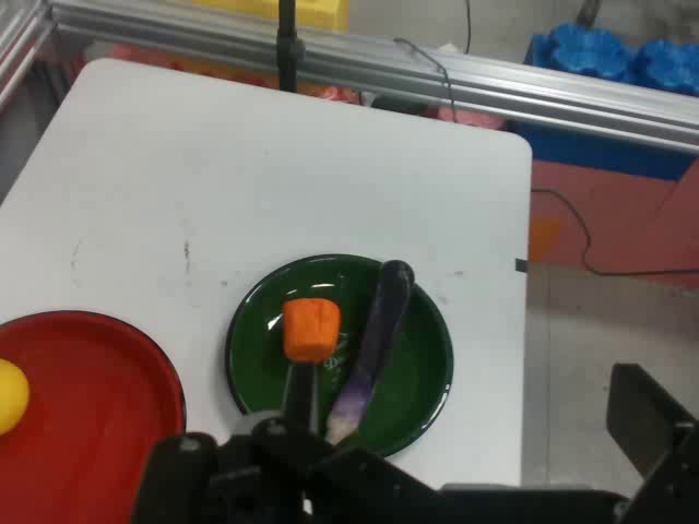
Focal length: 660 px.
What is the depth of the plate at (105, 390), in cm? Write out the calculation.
True size: about 14.7 cm
Opposite edges: (24, 417), (184, 417)
Size in the image = 184 - 24 = 160 px
Distance from the camera = focal length * true size / size in the image = 660 * 14.7 / 160 = 60.6 cm
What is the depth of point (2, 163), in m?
0.869
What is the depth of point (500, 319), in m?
0.699
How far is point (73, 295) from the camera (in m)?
0.678
